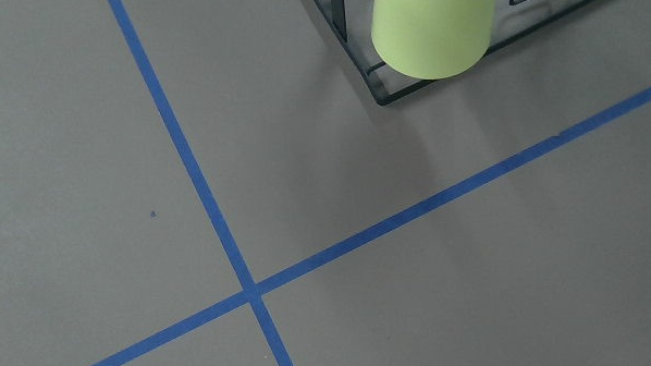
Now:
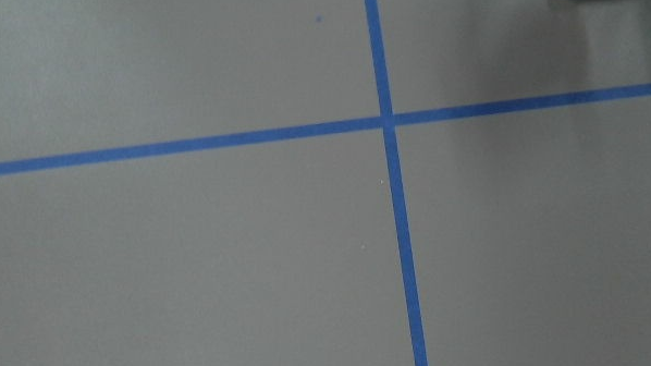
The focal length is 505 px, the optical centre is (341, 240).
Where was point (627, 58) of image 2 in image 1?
[468, 145]
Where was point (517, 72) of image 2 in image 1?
[364, 198]
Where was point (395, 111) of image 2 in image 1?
[257, 280]
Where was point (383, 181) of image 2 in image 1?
[267, 355]
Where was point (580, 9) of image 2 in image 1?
[405, 113]
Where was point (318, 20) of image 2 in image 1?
[151, 216]
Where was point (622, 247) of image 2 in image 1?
[531, 339]
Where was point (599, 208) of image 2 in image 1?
[493, 307]
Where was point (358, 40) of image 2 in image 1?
[197, 222]
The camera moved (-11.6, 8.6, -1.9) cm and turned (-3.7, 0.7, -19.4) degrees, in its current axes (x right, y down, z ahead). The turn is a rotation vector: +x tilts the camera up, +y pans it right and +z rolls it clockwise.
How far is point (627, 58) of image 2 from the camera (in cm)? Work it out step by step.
In image 1: (468, 145)
Lens distortion: small
With the camera's turn undone = (468, 145) rotated by (3.7, -0.7, 19.4) degrees = (493, 159)
Parallax in x = 493 - 627 = -134 px
Pixels from centre = 493 - 341 = 152 px
Depth = (focal length * move right - pixels from centre * move ahead) / parallax = (505 * (-11.6) - 152 * (-1.9)) / (-134) = (-5858 - (-288.8)) / (-134) = -5569.2 / (-134) = 41.6 cm
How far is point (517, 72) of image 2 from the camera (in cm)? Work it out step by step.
In image 1: (364, 198)
Lens distortion: small
With the camera's turn undone = (364, 198) rotated by (3.7, -0.7, 19.4) degrees = (376, 175)
Parallax in x = 376 - 517 = -141 px
Pixels from centre = 376 - 341 = 35 px
Depth = (focal length * move right - pixels from centre * move ahead) / parallax = (505 * (-11.6) - 35 * (-1.9)) / (-141) = (-5858 - (-66.5)) / (-141) = -5791.5 / (-141) = 41.1 cm
